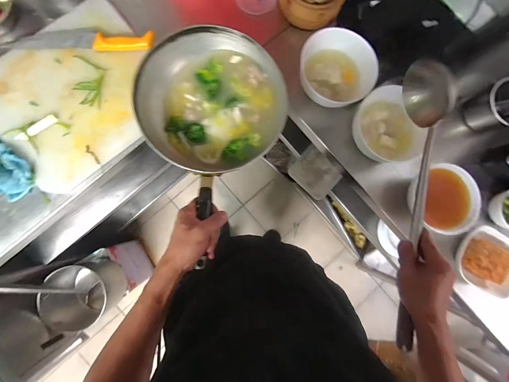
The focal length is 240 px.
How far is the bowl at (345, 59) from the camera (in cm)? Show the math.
Edges: (338, 27), (338, 107)
Real size ≈ 19.8 cm
Apparent size = 107 - 27 = 80 px
Depth = focal length · real size / apparent size = 240 · 19.8 / 80 = 59.4 cm
